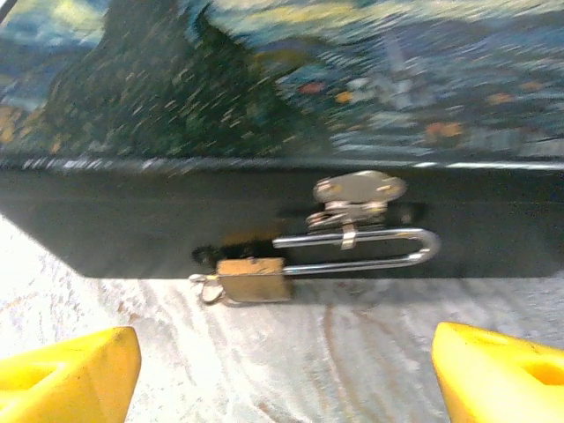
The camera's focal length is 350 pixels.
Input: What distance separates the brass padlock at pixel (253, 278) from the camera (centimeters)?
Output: 13.3 centimeters
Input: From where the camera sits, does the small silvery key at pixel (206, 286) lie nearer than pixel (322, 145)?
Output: No
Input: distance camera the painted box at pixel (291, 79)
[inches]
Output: 4.1 inches
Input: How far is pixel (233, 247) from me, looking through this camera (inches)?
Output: 5.1 inches
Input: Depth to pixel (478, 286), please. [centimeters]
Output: 16.3 centimeters
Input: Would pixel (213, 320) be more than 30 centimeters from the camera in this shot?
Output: No
